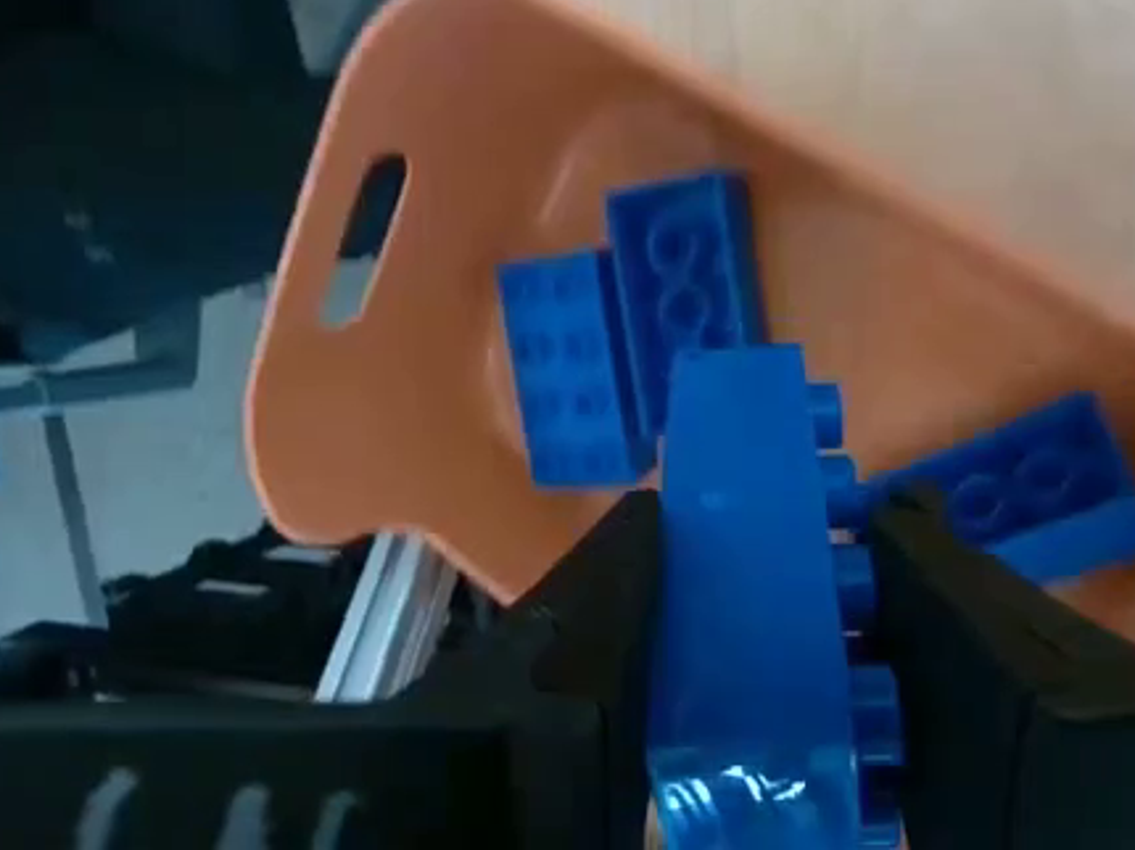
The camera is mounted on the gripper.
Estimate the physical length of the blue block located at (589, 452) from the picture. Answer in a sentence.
Tip to tip, the blue block located at (589, 452) measures about 6.6 centimeters.
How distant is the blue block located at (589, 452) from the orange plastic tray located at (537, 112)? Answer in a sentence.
The distance of the orange plastic tray located at (537, 112) from the blue block located at (589, 452) is about 9.6 centimeters.
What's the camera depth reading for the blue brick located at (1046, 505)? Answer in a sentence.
The blue brick located at (1046, 505) appears at a camera distance of 18.2 centimeters.
